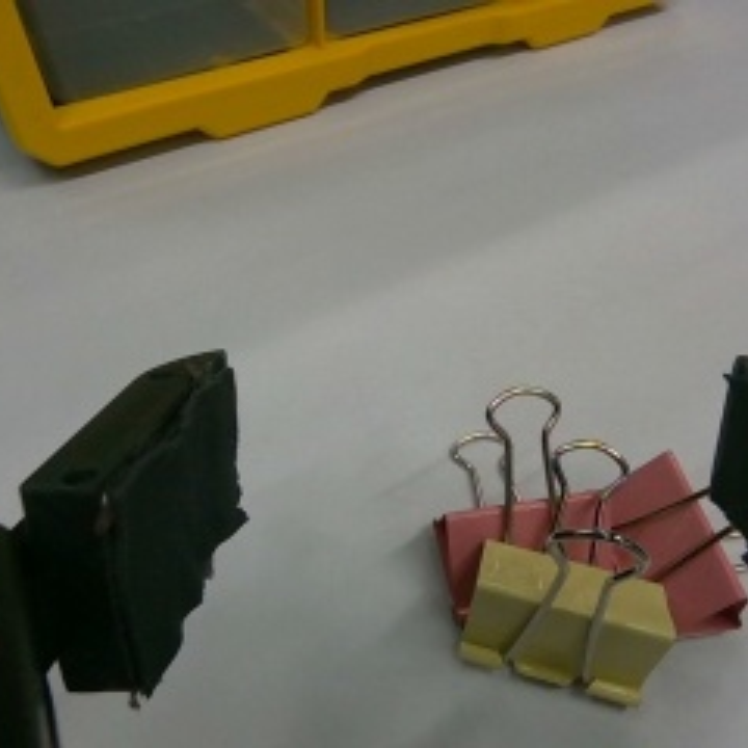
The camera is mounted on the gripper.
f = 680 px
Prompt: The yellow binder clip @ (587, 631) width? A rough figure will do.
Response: The yellow binder clip @ (587, 631): about 41 millimeters.

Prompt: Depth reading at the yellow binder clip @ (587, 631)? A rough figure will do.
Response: Maybe 144 millimeters.

